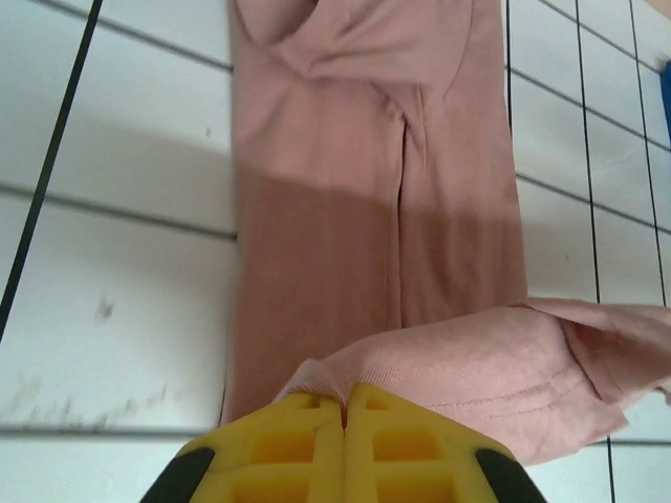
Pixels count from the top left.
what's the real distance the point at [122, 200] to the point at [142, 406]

9.8 centimeters

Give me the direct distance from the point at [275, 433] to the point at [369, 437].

1.6 centimeters

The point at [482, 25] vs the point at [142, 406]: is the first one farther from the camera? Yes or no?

yes

